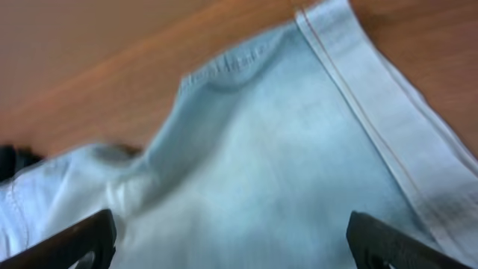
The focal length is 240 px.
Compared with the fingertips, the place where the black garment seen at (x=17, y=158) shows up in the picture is higher.
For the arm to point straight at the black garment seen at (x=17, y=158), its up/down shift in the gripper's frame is 0.115 m down.
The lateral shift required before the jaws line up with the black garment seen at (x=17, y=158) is 0.337 m to the left.
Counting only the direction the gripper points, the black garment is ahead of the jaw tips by 0.244 m.
